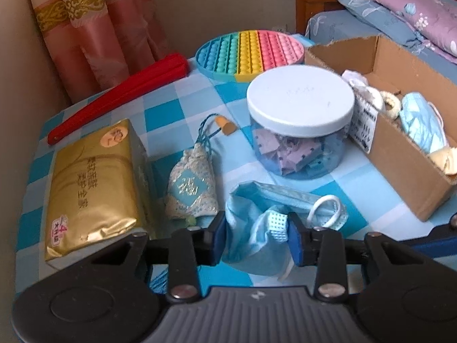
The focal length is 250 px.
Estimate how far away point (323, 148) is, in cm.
21.4
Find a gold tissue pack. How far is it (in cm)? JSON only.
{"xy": [92, 184], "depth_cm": 17.2}
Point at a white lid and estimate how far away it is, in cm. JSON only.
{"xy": [299, 130], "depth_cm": 19.3}
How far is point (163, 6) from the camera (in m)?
0.875
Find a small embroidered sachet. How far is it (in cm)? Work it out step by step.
Pixel: (190, 184)
Endpoints: (167, 187), (215, 181)
Size in the image = √((215 - 167)² + (187 - 181)²) = 48 px
True size ≈ 4.5 cm
Depth = focal length · true size / size in the image = 250 · 4.5 / 48 = 23.4 cm
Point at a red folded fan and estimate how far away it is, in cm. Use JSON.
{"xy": [119, 96], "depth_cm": 35.4}
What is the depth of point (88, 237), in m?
0.142
